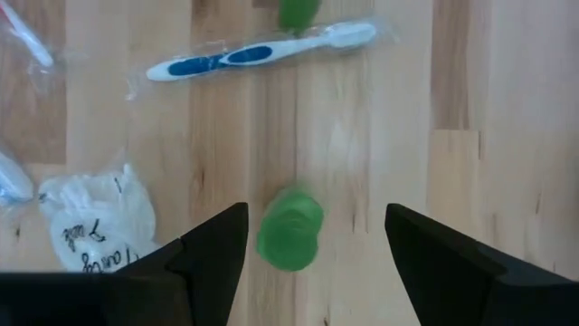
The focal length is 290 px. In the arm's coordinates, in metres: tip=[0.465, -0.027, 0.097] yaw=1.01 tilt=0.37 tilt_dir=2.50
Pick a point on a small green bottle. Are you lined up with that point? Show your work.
Small green bottle: pixel (292, 220)
Where the gripper would land: (300, 191)
Error right in the picture ≈ -0.009 m
Error up in the picture ≈ -0.004 m
Picture right, in the arm's axes = (cos(yaw), sin(yaw)) = (cos(1.01), sin(1.01)) = (0.532, 0.847)
Picture up, in the arm's axes = (-sin(yaw), cos(yaw)) = (-0.847, 0.532)
Move = error right × picture right + error up × picture up = -0.009 × (0.532, 0.847) + (-0.004) × (-0.847, 0.532) = (-0.001, -0.010) m
New position = tip + move = (0.465, -0.027) + (-0.001, -0.010) = (0.464, -0.037) m
Length of the move = √((-0.001)² + (-0.010)²) = 0.010 m
Lined up (within 0.02 m)? 0.010 < 0.02, so yes
